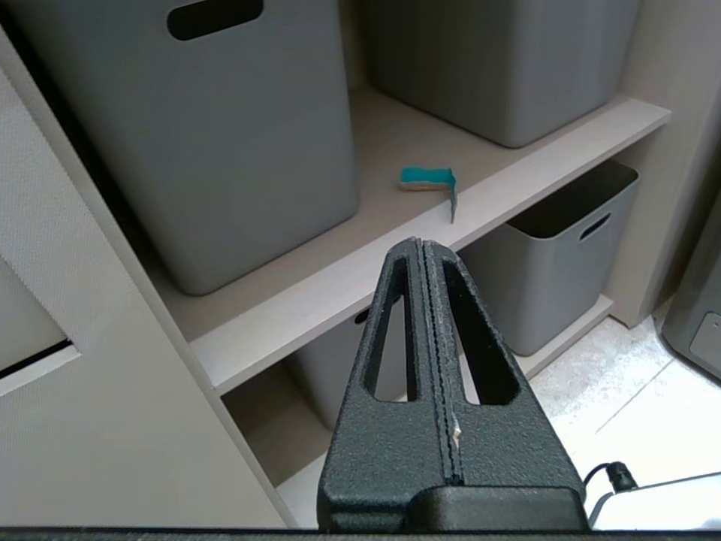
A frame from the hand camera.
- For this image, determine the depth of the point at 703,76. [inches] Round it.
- Approximately 25 in.
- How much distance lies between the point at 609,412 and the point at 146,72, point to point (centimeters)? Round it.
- Approximately 85 cm.
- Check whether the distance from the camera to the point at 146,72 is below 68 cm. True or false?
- True.
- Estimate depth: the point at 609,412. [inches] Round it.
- Approximately 33 in.
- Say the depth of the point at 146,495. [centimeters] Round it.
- Approximately 43 cm.
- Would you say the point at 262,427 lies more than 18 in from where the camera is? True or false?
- True.
